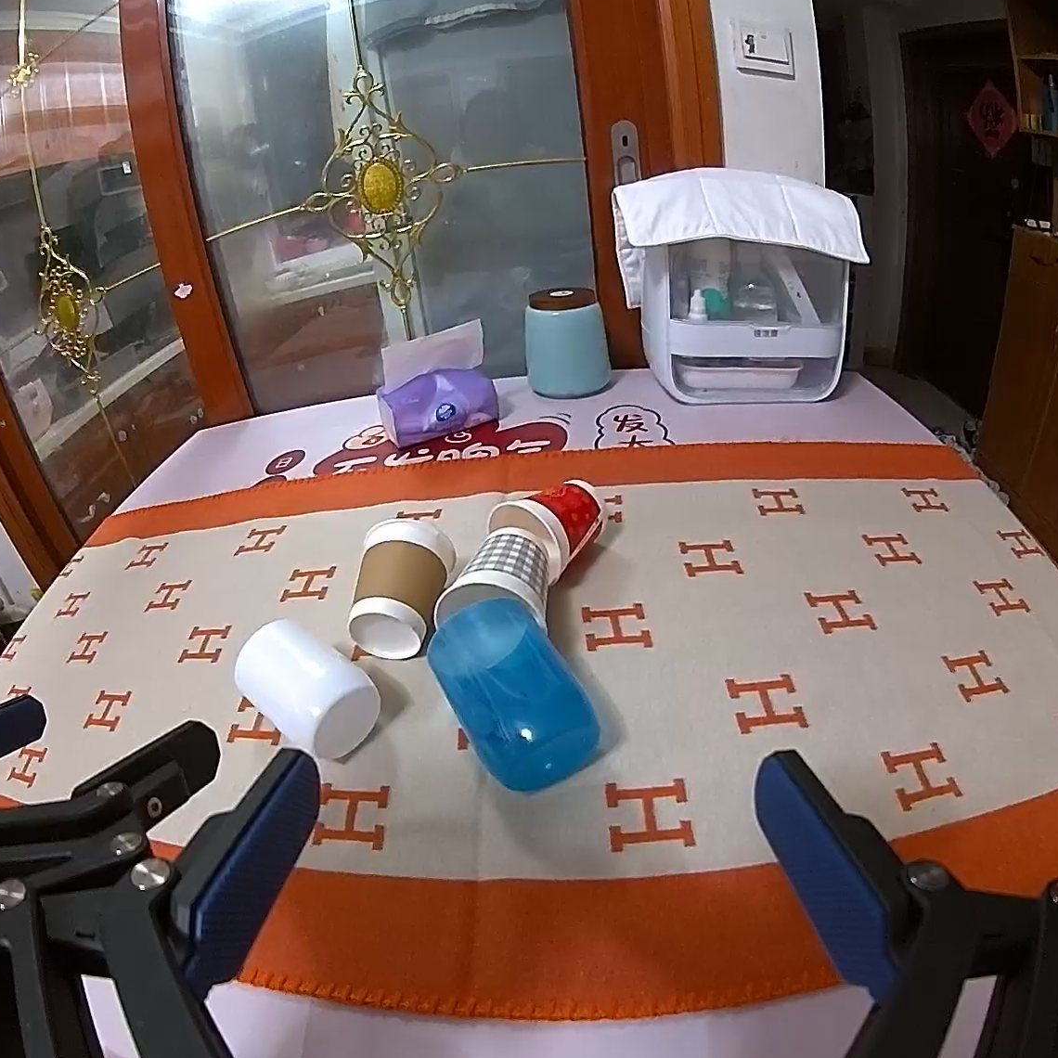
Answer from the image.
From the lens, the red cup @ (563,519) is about 416mm away.
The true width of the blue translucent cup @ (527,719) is 68mm.
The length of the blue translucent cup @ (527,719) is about 115mm.
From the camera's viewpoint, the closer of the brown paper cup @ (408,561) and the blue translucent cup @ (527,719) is the blue translucent cup.
